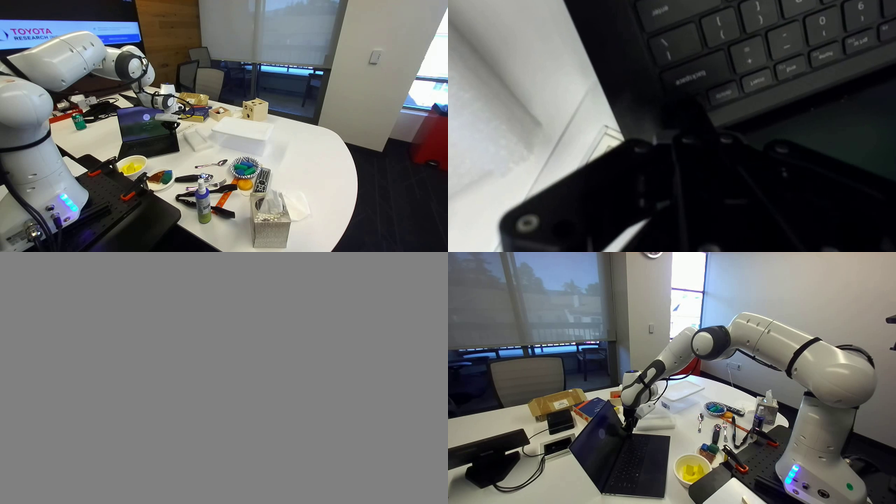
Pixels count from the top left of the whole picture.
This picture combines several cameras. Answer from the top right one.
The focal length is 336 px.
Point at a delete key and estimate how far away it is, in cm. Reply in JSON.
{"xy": [722, 93], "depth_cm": 16.9}
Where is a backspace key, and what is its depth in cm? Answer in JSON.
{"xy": [694, 73], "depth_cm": 16.4}
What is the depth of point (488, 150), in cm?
15.2
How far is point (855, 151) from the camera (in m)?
0.192
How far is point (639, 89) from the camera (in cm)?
16.4
